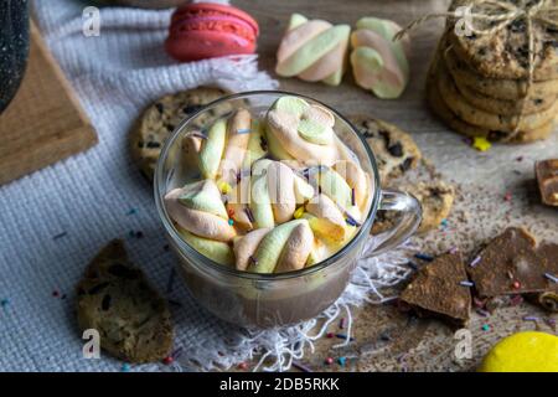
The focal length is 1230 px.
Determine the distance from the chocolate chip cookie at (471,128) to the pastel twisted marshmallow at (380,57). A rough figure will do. 6 cm
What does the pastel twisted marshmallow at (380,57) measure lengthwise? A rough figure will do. 4 cm
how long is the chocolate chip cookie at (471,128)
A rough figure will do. 6 cm
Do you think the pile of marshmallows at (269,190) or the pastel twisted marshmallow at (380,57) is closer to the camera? the pile of marshmallows
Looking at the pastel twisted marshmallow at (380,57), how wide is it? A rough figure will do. 3 cm
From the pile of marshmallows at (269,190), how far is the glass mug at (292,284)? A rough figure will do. 4 cm
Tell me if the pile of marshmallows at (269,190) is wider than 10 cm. no
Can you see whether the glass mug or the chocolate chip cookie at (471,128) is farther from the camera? the chocolate chip cookie
